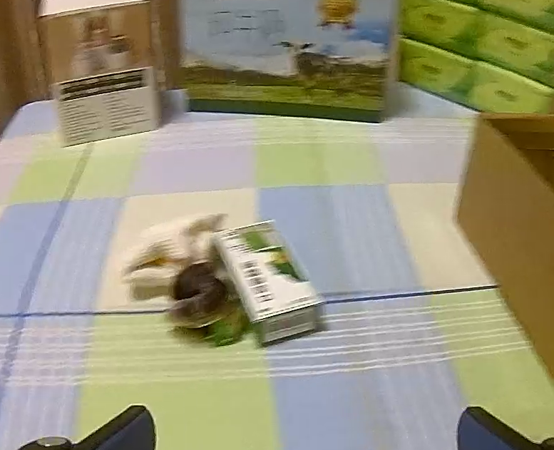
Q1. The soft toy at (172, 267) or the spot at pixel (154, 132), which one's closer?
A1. the soft toy at (172, 267)

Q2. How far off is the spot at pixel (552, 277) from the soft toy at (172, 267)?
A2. 12.1 inches

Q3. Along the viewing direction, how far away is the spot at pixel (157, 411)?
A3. 14.3 inches

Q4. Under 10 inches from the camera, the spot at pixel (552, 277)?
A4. no

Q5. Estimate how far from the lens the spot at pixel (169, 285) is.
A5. 17.5 inches

